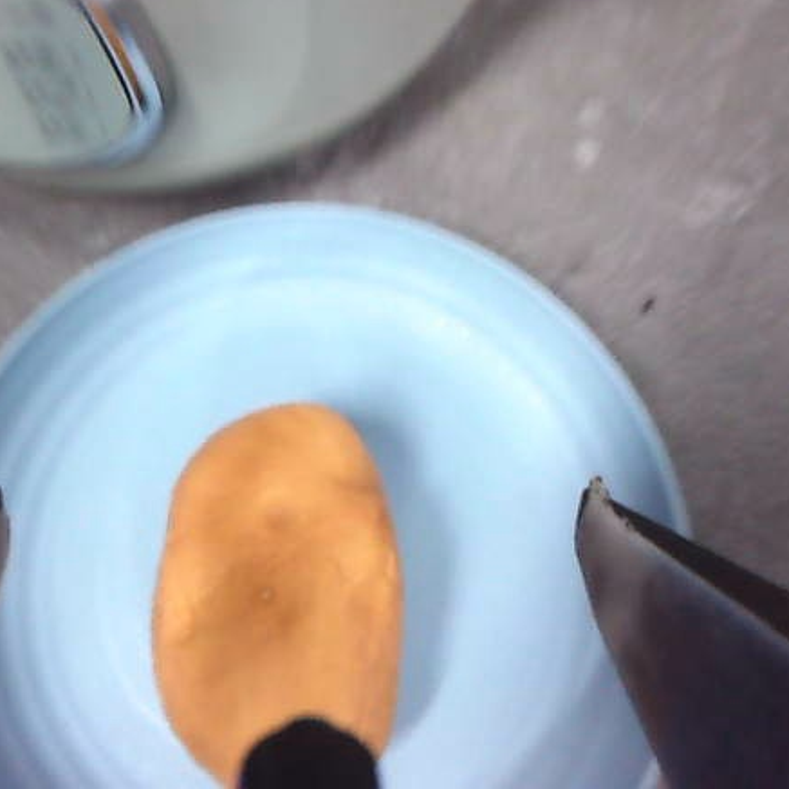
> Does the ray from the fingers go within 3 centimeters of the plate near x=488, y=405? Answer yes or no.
No.
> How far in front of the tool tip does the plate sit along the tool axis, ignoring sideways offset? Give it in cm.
Approx. 10.3 centimeters.
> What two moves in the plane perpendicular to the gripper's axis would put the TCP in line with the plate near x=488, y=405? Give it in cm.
5.7 centimeters right, 2.9 centimeters down.
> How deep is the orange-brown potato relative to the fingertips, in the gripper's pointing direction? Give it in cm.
Approx. 3.0 centimeters.
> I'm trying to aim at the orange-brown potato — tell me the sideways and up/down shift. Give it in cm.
0.4 centimeters left, 3.8 centimeters down.
